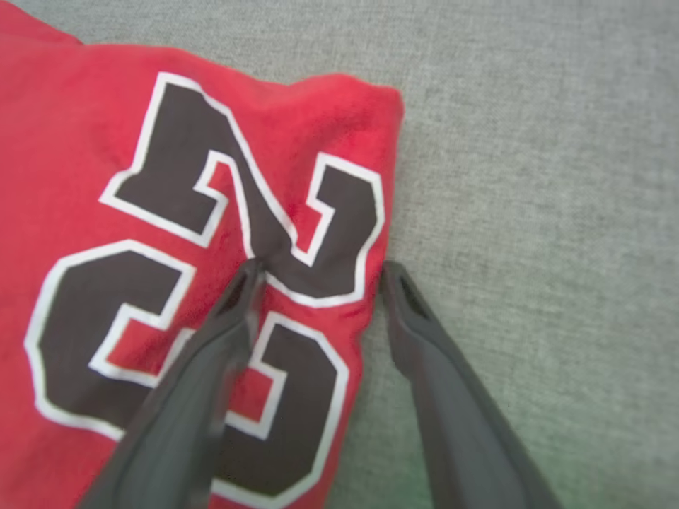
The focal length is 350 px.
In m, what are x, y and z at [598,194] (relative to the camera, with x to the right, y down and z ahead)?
(0.069, -0.016, 0.093)

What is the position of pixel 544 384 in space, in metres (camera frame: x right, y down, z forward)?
(0.050, 0.032, 0.085)

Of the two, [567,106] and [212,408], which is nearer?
[212,408]

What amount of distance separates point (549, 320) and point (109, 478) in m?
0.098

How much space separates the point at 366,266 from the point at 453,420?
4.1cm

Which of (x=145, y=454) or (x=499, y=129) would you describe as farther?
(x=499, y=129)

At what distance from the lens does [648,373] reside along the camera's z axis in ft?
0.272

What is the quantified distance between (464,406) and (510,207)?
0.185ft

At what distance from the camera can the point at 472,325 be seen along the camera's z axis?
9.0 cm

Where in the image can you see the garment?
(51,211)

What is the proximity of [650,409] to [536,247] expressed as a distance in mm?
46

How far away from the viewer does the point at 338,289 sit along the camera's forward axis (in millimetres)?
90

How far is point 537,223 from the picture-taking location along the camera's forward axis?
3.69 inches

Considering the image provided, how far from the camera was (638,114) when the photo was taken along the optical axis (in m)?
0.097

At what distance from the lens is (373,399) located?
9.0 centimetres

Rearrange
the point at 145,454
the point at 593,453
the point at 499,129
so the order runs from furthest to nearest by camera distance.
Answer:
the point at 499,129 > the point at 593,453 > the point at 145,454

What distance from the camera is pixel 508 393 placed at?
0.086 meters

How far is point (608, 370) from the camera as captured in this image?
0.084 metres
